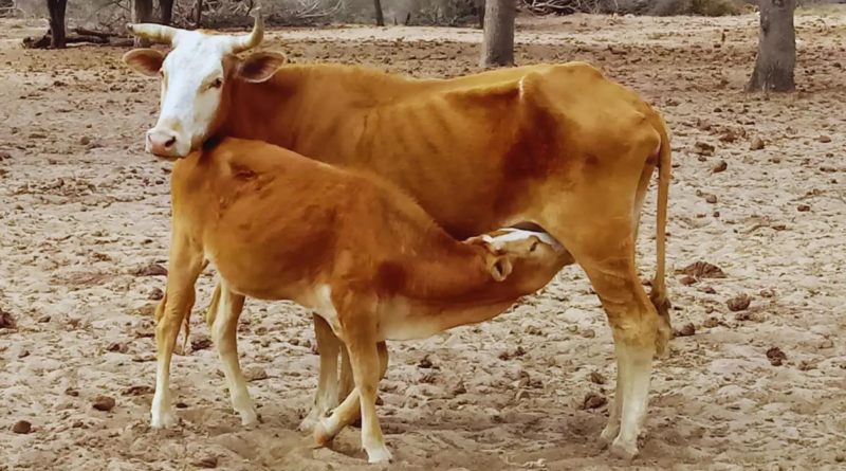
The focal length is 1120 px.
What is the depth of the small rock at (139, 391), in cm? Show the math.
Endpoints: (123, 390), (153, 390)
Physical size ≈ 14.9 cm
Size in the image = 153 - 123 = 30 px
Depth = focal length · physical size / size in the image = 1120 · 14.9 / 30 = 556.3 cm
